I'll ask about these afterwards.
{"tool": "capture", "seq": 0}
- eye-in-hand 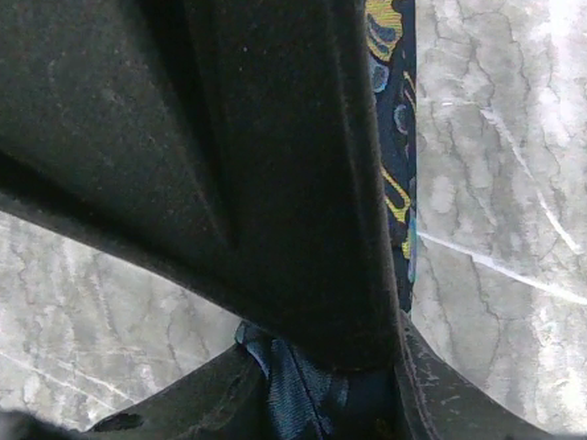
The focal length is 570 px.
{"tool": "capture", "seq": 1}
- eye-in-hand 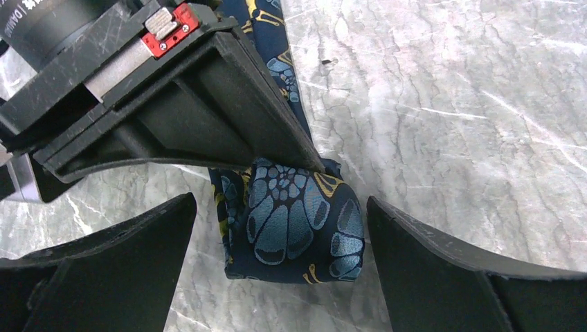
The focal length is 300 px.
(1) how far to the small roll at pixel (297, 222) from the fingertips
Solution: The gap is 2.8 cm.
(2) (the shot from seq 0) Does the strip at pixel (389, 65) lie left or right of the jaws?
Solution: Pretty sure it's right.
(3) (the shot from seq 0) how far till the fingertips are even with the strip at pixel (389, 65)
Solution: Close to 5.2 cm.
